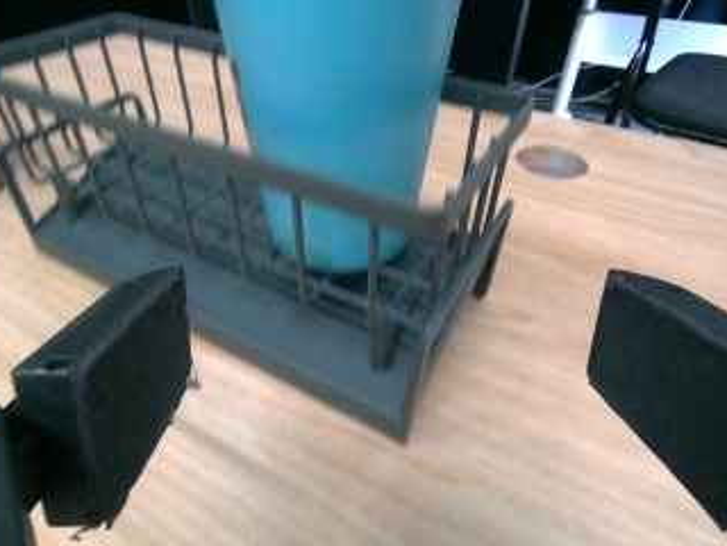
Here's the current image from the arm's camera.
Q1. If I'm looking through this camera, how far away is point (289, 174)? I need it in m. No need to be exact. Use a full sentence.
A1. The z-distance from the camera to point (289, 174) is 0.14 m.

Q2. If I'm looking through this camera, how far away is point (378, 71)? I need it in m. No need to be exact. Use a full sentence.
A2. The z-distance from the camera to point (378, 71) is 0.13 m.

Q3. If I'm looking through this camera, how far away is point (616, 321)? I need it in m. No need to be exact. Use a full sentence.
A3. The z-distance from the camera to point (616, 321) is 0.09 m.

